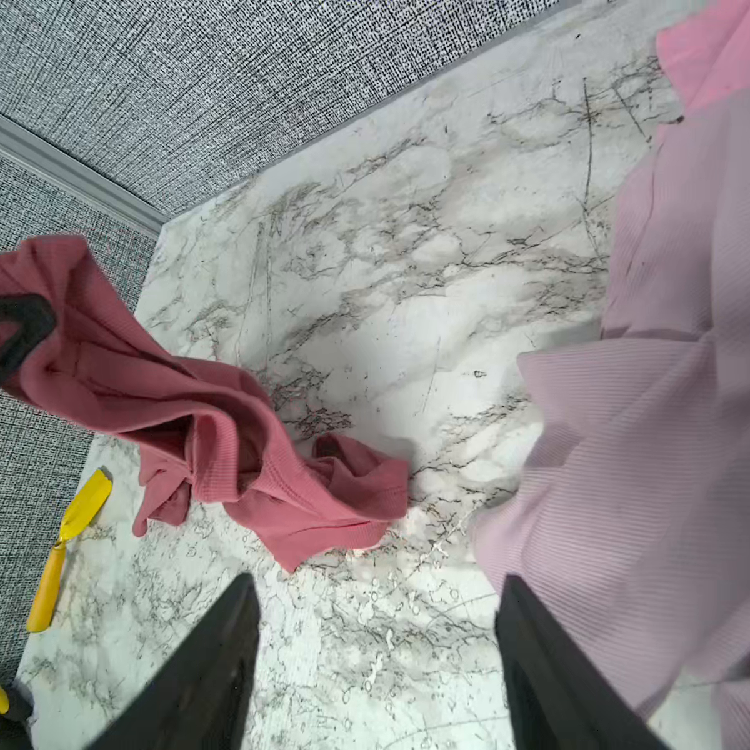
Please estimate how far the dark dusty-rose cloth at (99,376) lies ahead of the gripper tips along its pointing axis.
5.3in

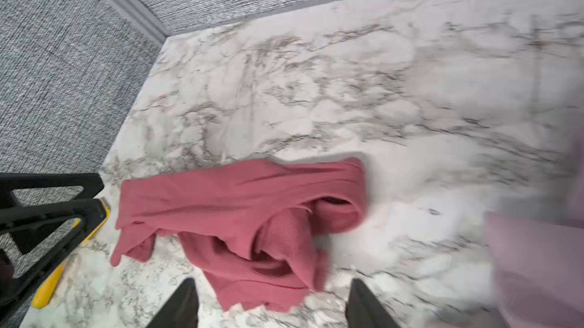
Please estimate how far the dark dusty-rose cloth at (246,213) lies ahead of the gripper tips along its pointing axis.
6.5in

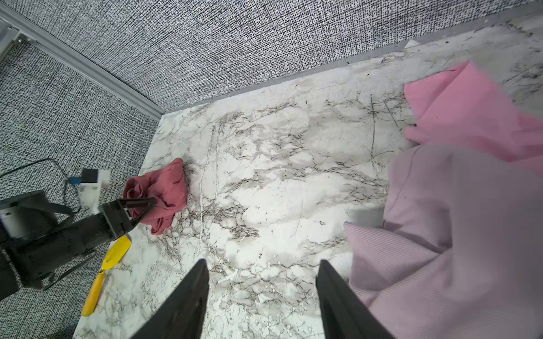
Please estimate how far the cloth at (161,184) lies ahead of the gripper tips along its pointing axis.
12.9in

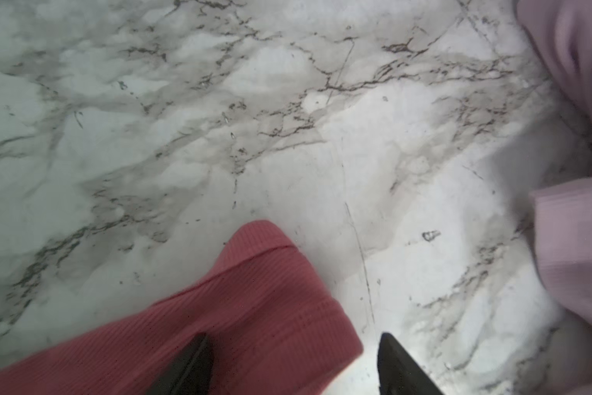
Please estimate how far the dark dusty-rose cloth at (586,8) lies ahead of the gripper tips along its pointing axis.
2.9in

